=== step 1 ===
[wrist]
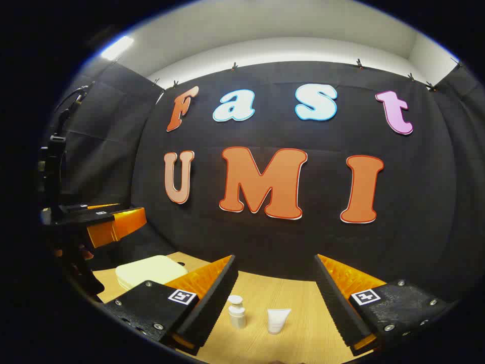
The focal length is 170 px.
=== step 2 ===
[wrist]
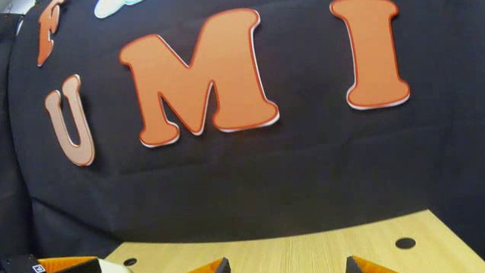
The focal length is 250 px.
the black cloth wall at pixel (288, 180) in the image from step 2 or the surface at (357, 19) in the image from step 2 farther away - the black cloth wall at pixel (288, 180) in the image from step 2
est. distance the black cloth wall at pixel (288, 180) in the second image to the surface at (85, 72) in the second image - 0.688 metres
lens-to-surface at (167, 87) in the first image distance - 1.087 metres
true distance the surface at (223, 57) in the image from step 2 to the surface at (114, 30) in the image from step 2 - 0.354 metres
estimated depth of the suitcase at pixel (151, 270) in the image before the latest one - 0.413 metres
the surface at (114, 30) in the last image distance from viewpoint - 0.563 metres
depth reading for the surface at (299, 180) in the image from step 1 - 0.605 metres
